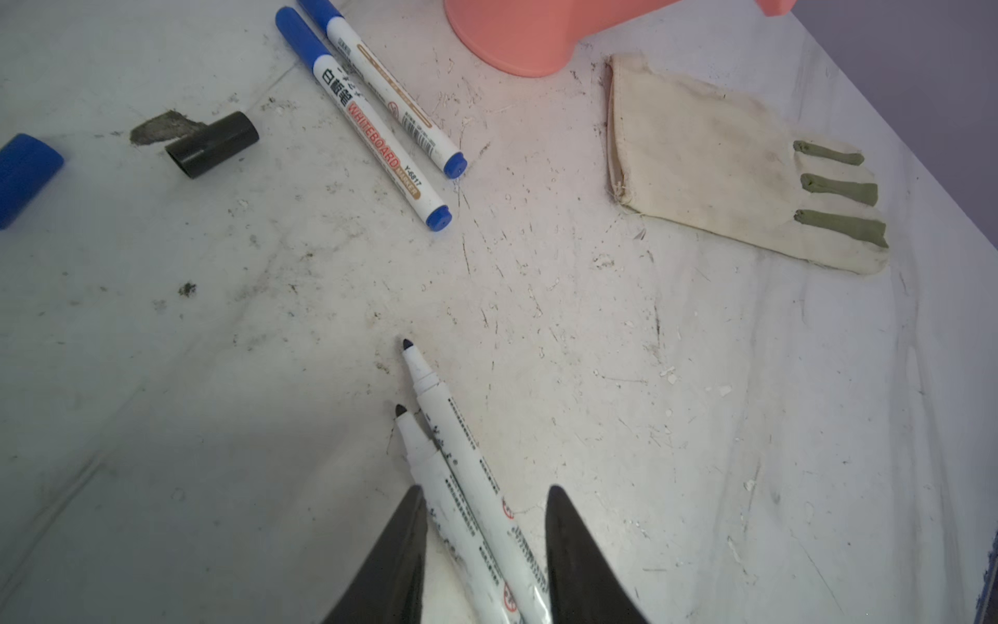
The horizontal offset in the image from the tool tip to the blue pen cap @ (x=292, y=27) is 100 mm left.
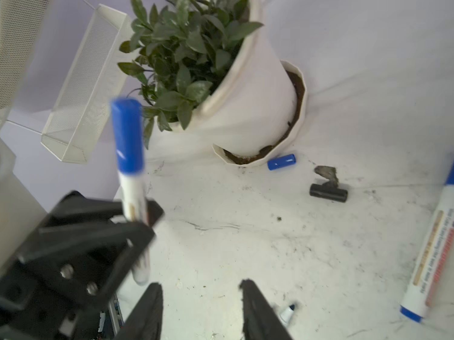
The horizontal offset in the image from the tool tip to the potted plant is 19 mm right.
